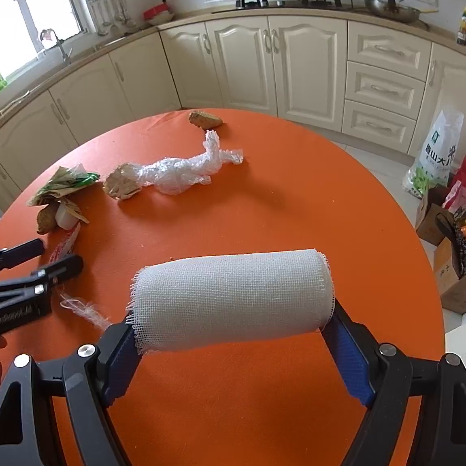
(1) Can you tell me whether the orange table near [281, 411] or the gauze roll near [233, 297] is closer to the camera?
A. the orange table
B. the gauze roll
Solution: B.
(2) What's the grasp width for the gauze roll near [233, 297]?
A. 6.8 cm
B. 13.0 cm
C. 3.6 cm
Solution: C.
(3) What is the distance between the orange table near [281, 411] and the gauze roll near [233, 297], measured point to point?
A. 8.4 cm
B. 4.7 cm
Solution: A.
